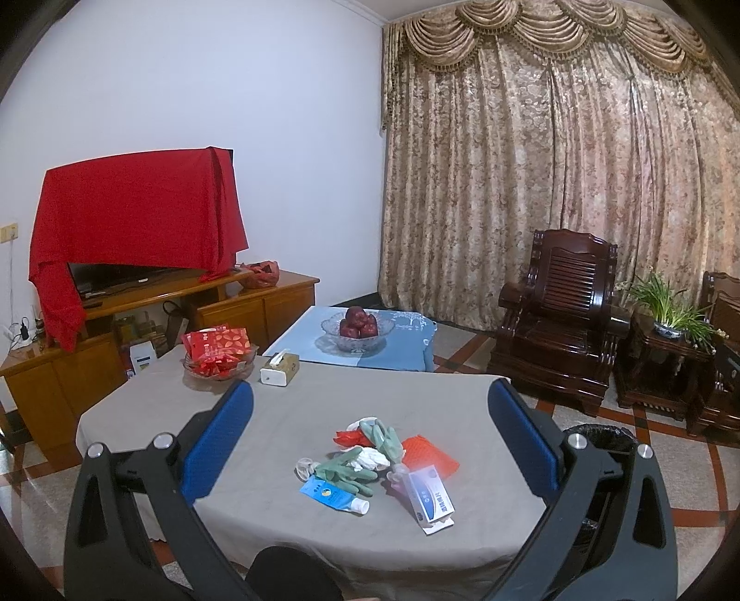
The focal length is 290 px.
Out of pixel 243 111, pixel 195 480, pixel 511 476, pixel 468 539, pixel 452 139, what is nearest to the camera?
pixel 195 480

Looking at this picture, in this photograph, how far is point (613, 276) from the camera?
4.823 ft

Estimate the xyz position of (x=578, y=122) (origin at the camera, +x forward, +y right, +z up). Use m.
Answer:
(1.460, 1.639, 1.439)

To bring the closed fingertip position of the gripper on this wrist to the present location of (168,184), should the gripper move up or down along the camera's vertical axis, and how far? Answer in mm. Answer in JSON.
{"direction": "up", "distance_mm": 631}

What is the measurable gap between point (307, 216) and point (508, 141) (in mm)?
1832

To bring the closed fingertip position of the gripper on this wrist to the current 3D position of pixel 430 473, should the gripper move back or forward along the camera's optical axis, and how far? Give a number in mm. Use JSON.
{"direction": "forward", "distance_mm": 304}

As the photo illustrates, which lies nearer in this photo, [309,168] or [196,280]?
[196,280]

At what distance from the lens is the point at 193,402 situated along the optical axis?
676 mm

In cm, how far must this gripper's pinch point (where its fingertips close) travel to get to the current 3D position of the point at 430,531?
44.0

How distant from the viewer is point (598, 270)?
5.165 feet

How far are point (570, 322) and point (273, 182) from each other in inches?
94.34

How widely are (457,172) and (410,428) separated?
2354mm

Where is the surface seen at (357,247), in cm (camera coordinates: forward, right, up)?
(274.2, -14.2, 54.7)

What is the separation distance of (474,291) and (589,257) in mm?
1112

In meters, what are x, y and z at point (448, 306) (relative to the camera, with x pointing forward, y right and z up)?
(2.673, 0.736, -0.025)

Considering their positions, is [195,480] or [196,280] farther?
[196,280]

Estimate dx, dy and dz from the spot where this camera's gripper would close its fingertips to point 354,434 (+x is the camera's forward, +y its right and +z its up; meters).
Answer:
(0.395, -0.036, -0.227)

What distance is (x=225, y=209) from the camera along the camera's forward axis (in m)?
1.289

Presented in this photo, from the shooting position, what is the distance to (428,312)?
2810mm

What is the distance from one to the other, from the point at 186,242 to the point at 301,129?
4.336 ft

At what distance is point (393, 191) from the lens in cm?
278.6

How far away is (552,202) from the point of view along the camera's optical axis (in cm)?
180.1

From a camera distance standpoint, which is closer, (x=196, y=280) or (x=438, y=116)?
(x=196, y=280)

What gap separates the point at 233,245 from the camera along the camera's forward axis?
4.470ft

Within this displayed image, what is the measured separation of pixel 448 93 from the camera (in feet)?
7.030

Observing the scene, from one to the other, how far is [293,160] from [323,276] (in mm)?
1026

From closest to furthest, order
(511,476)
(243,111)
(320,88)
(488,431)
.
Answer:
(511,476) → (488,431) → (243,111) → (320,88)
